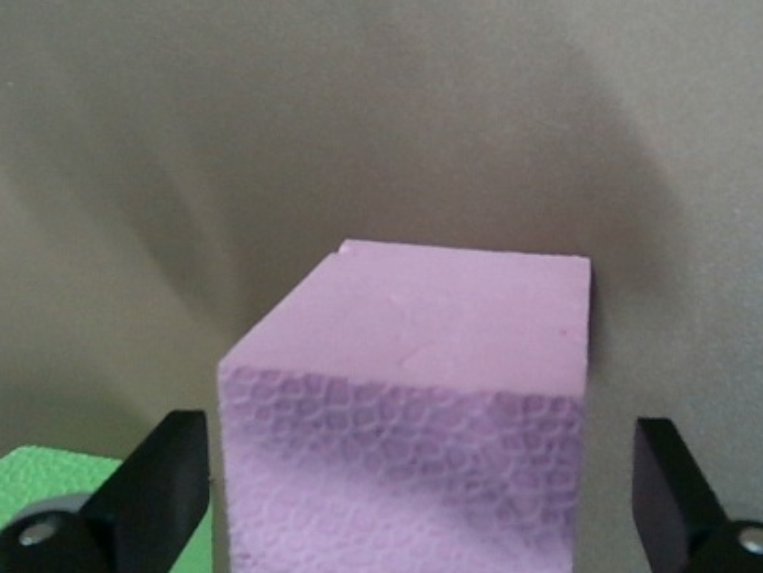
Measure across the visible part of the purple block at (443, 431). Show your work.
True size ~ 5.9 cm
Edge pixels: (223, 431), (580, 431)
Size in pixels = 580 - 223 = 357 px
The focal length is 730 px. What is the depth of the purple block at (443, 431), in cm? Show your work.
Distance = focal length * true size / size in pixels = 730 * 5.9 / 357 = 12.1 cm
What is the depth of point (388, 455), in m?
0.116
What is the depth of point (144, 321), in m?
0.195
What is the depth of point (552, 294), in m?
0.148
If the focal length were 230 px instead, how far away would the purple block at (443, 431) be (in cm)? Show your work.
Distance = focal length * true size / size in pixels = 230 * 5.9 / 357 = 3.8 cm
